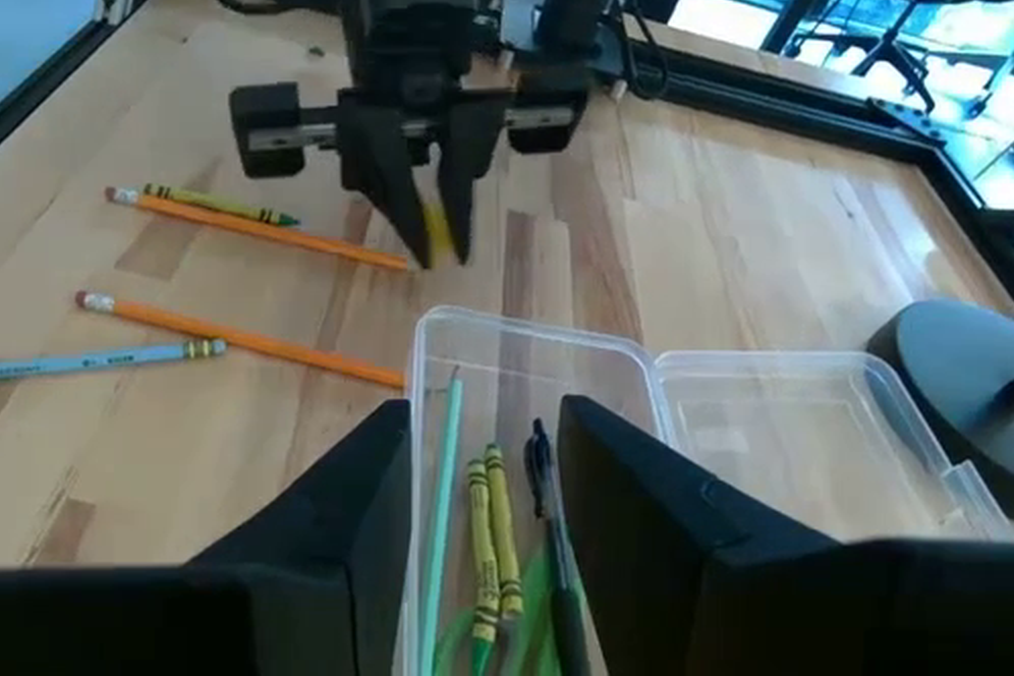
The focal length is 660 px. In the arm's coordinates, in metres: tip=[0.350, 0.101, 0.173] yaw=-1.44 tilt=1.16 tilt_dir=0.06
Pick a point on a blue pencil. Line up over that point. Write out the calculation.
Blue pencil: pixel (200, 349)
Spot straight below the gripper: below the picture
Gap right in the picture: about -0.092 m
Gap up in the picture: about 0.151 m
Picture right, in the arm's axes = (cos(yaw), sin(yaw)) = (cos(-1.44), sin(-1.44)) = (0.130, -0.991)
Picture up, in the arm's axes = (-sin(yaw), cos(yaw)) = (0.991, 0.130)
Move = gap right * picture right + gap up * picture up = -0.092 * (0.130, -0.991) + 0.151 * (0.991, 0.130) = (0.138, 0.111) m
Target = tip + move = (0.350, 0.101) + (0.138, 0.111) = (0.488, 0.212) m
Length of the move = sqrt(0.138^2 + 0.111^2) = 0.177 m
Already lined up (within 0.02 m)? 0.177 >= 0.02, so no
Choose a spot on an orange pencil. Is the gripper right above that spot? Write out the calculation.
Orange pencil: pixel (92, 300)
Spot straight below the gripper: below the picture
Gap right in the picture: about -0.150 m
Gap up in the picture: about 0.172 m
Picture right, in the arm's axes = (cos(yaw), sin(yaw)) = (cos(-1.44), sin(-1.44)) = (0.130, -0.991)
Picture up, in the arm's axes = (-sin(yaw), cos(yaw)) = (0.991, 0.130)
Move = gap right * picture right + gap up * picture up = -0.150 * (0.130, -0.991) + 0.172 * (0.991, 0.130) = (0.151, 0.171) m
Target = tip + move = (0.350, 0.101) + (0.151, 0.171) = (0.501, 0.272) m
Length of the move = sqrt(0.151^2 + 0.171^2) = 0.228 m
Lined up (within 0.02 m)? 0.228 >= 0.02, so no
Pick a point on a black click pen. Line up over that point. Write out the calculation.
Black click pen: pixel (540, 469)
Spot straight below the gripper: below the picture
Gap right in the picture: about 0.076 m
Gap up in the picture: about 0.107 m
Picture right, in the arm's axes = (cos(yaw), sin(yaw)) = (cos(-1.44), sin(-1.44)) = (0.130, -0.991)
Picture up, in the arm's axes = (-sin(yaw), cos(yaw)) = (0.991, 0.130)
Move = gap right * picture right + gap up * picture up = 0.076 * (0.130, -0.991) + 0.107 * (0.991, 0.130) = (0.116, -0.061) m
Target = tip + move = (0.350, 0.101) + (0.116, -0.061) = (0.466, 0.040) m
Length of the move = sqrt(0.116^2 + (-0.061)^2) = 0.131 m
Already lined up (within 0.02 m)? 0.131 >= 0.02, so no
